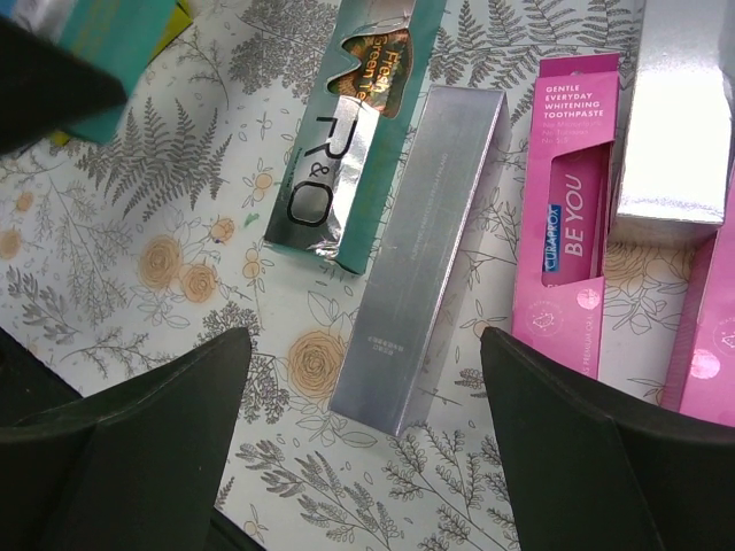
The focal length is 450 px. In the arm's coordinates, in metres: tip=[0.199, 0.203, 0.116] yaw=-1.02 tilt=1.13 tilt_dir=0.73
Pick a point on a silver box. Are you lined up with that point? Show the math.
Silver box: at (417, 284)
Where the gripper would land, going straight down: (413, 350)
Offset right in the image: about 0.003 m
Offset up in the image: about 0.030 m
Image right, in the arm's axes = (cos(yaw), sin(yaw)) = (cos(-1.02), sin(-1.02)) = (0.523, -0.852)
Image up, in the arm's axes = (-sin(yaw), cos(yaw)) = (0.852, 0.523)
Move = offset right * image right + offset up * image up = 0.003 * (0.523, -0.852) + 0.030 * (0.852, 0.523) = (0.027, 0.013) m
Goal = tip + move = (0.199, 0.203) + (0.027, 0.013) = (0.226, 0.216) m
Length of the move = sqrt(0.027^2 + 0.013^2) = 0.030 m
Lined up (within 0.02 m)? 0.030 >= 0.02, so no
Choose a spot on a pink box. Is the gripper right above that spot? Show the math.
Pink box: at (559, 281)
Where the gripper would land, going straight down: (413, 350)
Offset right in the image: about 0.064 m
Offset up in the image: about 0.030 m
Image right, in the arm's axes = (cos(yaw), sin(yaw)) = (cos(-1.02), sin(-1.02)) = (0.523, -0.852)
Image up, in the arm's axes = (-sin(yaw), cos(yaw)) = (0.852, 0.523)
Move = offset right * image right + offset up * image up = 0.064 * (0.523, -0.852) + 0.030 * (0.852, 0.523) = (0.059, -0.039) m
Goal = tip + move = (0.199, 0.203) + (0.059, -0.039) = (0.258, 0.164) m
Length of the move = sqrt(0.059^2 + (-0.039)^2) = 0.071 m
Lined up (within 0.02 m)? 0.071 >= 0.02, so no
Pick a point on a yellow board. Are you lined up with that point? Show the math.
Yellow board: at (179, 22)
Where the gripper would land, going straight down: (413, 350)
Offset right in the image: about -0.190 m
Offset up in the image: about 0.260 m
Image right, in the arm's axes = (cos(yaw), sin(yaw)) = (cos(-1.02), sin(-1.02)) = (0.523, -0.852)
Image up, in the arm's axes = (-sin(yaw), cos(yaw)) = (0.852, 0.523)
Move = offset right * image right + offset up * image up = -0.190 * (0.523, -0.852) + 0.260 * (0.852, 0.523) = (0.122, 0.298) m
Goal = tip + move = (0.199, 0.203) + (0.122, 0.298) = (0.321, 0.501) m
Length of the move = sqrt(0.122^2 + 0.298^2) = 0.322 m
Lined up (within 0.02 m)? 0.322 >= 0.02, so no
